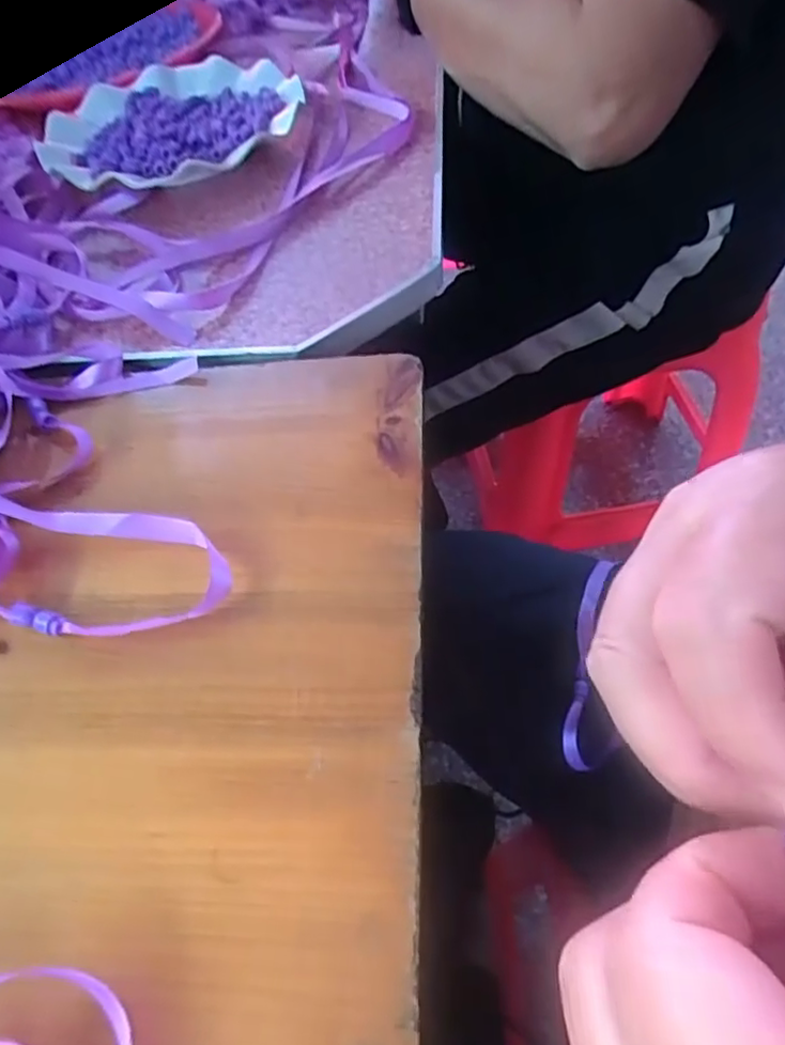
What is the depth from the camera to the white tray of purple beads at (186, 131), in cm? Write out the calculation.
Opposite edges: (35, 146), (306, 100)
Actual size across the line of sight ≈ 20.2 cm
Apparent size = √((306 - 35)² + (146 - 100)²) = 275 px
Focal length ≈ 650 px
Depth = focal length × actual size / apparent size = 650 × 20.2 / 275 = 47.7 cm
